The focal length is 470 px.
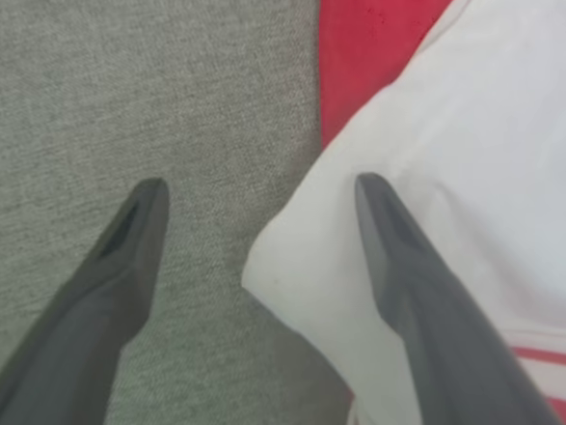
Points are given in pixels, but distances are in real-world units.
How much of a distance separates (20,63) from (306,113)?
8.7 centimetres

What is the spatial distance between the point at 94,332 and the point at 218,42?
0.099m

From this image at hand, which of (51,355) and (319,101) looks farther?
(319,101)

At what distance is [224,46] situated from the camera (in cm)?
14.2

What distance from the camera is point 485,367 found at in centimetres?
6.5

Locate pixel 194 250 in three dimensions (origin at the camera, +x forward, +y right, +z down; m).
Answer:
(0.139, -0.026, 0.011)

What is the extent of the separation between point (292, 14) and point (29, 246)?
0.342 ft

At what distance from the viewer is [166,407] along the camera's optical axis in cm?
14.1

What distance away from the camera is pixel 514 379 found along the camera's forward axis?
2.49 inches

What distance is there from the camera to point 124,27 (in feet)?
0.459

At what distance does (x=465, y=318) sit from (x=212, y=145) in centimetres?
9.1

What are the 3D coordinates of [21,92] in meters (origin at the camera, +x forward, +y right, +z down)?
(0.136, -0.077, -0.035)

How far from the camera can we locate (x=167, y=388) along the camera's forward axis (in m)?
0.140

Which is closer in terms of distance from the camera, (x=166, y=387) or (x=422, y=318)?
(x=422, y=318)

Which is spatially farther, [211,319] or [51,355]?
[211,319]

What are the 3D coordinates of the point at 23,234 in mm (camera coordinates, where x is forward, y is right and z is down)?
(135, -73, 6)

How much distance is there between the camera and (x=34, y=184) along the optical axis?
135 millimetres

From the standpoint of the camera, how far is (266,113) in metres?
0.142

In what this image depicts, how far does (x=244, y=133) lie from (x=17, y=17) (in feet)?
0.256

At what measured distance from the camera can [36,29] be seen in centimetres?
13.8

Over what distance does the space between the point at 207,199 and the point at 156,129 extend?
0.084 ft
